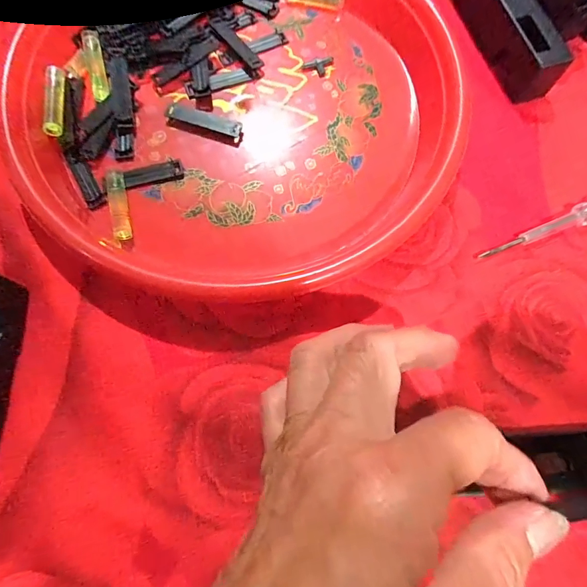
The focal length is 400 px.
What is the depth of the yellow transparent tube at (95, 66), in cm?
23.9
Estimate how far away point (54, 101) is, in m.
0.227
